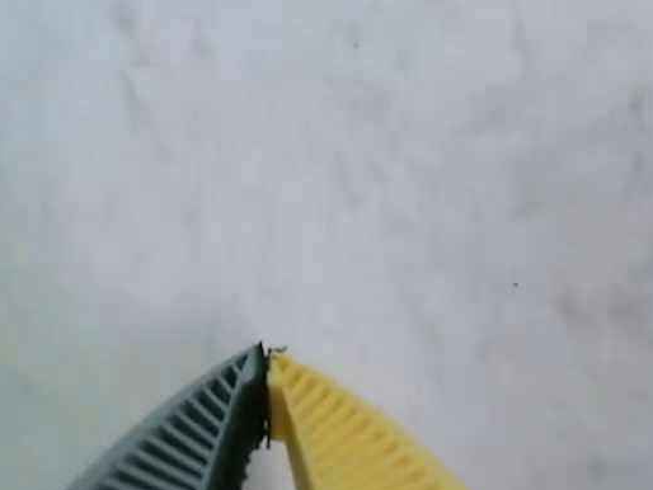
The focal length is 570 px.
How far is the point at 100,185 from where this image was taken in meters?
0.15

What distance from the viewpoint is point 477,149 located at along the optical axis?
15.0 centimetres

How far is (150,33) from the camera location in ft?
0.51

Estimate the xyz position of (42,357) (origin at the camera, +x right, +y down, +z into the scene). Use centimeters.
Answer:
(-6.9, 2.7, 13.7)

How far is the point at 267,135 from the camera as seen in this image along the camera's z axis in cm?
15.0

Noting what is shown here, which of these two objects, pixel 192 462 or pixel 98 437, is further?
pixel 98 437

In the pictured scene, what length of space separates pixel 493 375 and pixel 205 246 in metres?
0.08

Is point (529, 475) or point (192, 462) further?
point (529, 475)

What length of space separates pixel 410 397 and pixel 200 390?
53mm

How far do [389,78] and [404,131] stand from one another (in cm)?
1.5

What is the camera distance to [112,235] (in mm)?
144

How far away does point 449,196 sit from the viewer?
14.7cm

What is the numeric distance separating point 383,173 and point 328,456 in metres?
0.08

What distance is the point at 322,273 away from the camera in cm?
14.2

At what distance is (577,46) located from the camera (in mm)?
156

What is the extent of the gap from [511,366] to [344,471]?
0.06 m

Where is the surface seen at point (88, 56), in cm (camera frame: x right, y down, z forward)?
(-6.4, -5.1, 15.5)

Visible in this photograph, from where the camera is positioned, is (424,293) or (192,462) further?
(424,293)

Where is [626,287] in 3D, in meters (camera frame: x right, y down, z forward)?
(0.073, 0.010, 0.142)

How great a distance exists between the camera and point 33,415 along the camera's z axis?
0.13 meters

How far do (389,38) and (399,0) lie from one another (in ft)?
0.04
